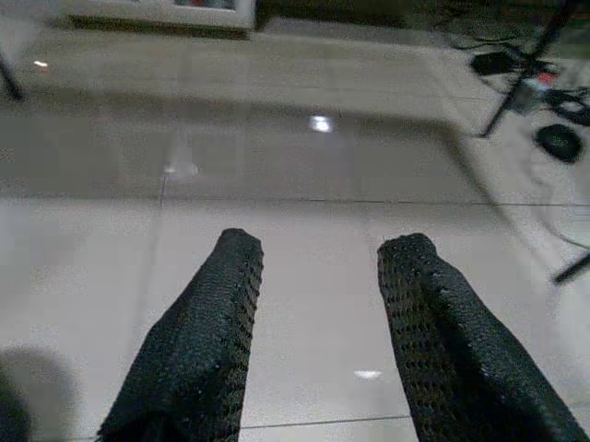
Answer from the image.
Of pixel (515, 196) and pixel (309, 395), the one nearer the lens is pixel (309, 395).
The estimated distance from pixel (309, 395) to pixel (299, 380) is 33 mm.
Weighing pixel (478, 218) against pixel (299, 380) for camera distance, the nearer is pixel (299, 380).
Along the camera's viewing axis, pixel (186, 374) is 56 mm out.
